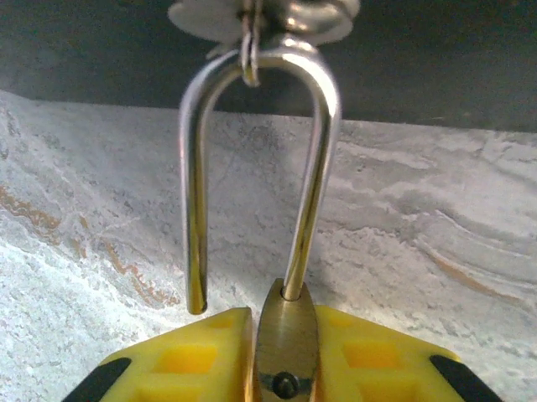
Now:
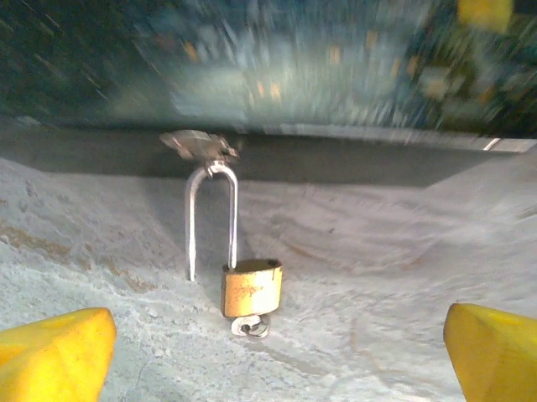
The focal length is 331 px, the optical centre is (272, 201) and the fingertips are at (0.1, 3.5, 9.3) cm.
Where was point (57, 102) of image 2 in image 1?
out of view
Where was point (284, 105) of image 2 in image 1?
out of view
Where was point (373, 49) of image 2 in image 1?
out of view
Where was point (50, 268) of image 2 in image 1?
[35, 248]
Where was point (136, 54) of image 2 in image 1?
out of view
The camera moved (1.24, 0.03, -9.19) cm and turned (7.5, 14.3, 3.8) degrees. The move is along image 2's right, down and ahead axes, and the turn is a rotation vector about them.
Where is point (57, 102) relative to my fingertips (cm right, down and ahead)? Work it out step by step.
Match in image 1: out of view, so can't triangulate
Depth ≈ 10.8 cm
Right of the camera = (x - centre x) · depth / focal length = (57 - 272) · 10.8 / 331 = -7.0 cm
Down from the camera = (y - centre y) · depth / focal length = (102 - 201) · 10.8 / 331 = -3.2 cm
Offset = (right, down, depth) - fingertips = (-7.0, -3.2, 10.8) - (0.1, 3.5, 9.3) = (-7.1, -6.7, 1.5) cm
Would the fingertips close on that exact spot? no
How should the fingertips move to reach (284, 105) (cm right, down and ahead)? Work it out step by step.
Match in image 1: out of view, so can't triangulate
Depth ≈ 10.6 cm
Right of the camera = (x - centre x) · depth / focal length = (284 - 272) · 10.6 / 331 = 0.4 cm
Down from the camera = (y - centre y) · depth / focal length = (105 - 201) · 10.6 / 331 = -3.1 cm
Offset = (right, down, depth) - fingertips = (0.4, -3.1, 10.6) - (0.1, 3.5, 9.3) = (0.3, -6.6, 1.3) cm
Would the fingertips close on that exact spot? no
